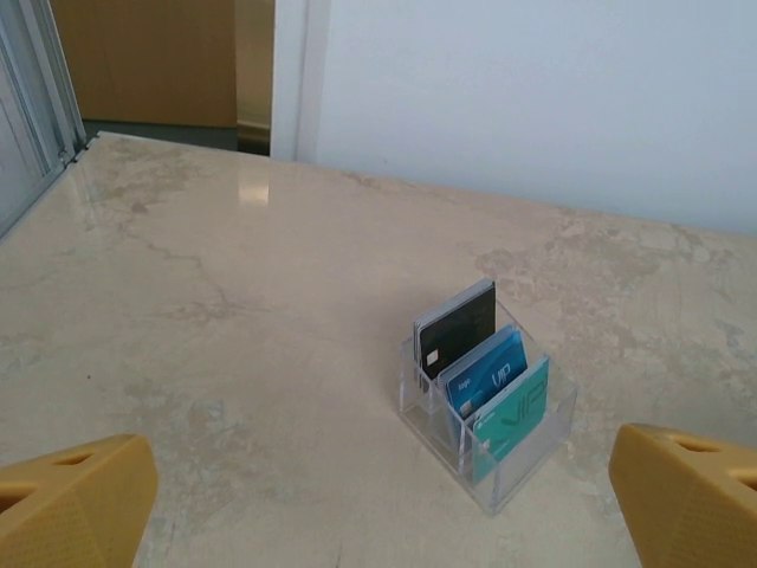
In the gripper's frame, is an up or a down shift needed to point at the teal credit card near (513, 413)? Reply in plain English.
To aim directly at the teal credit card near (513, 413), the end effector must shift, in its own frame, down.

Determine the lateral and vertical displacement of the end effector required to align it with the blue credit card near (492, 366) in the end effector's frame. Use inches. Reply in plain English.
The sideways and vertical offset from the gripper's axis to the blue credit card near (492, 366) is 3.3 inches to the right and 5.2 inches down.

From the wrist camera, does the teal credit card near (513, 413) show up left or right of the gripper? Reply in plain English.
Measured against the claw, the teal credit card near (513, 413) lies right.

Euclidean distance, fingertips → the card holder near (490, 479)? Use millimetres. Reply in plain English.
The distance from the fingertips to the card holder near (490, 479) is 245 millimetres.

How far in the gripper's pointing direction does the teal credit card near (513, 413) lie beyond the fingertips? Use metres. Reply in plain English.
Along the gripper's pointing direction, the teal credit card near (513, 413) lies ahead of the fingertips by 0.187 metres.

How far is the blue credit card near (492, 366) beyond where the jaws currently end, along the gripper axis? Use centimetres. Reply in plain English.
The approach depth from the fingertips to the blue credit card near (492, 366) is about 20.8 centimetres.

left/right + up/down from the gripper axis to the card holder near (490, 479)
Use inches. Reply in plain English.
The sideways and vertical offset from the gripper's axis to the card holder near (490, 479) is 3.0 inches to the right and 7.1 inches down.

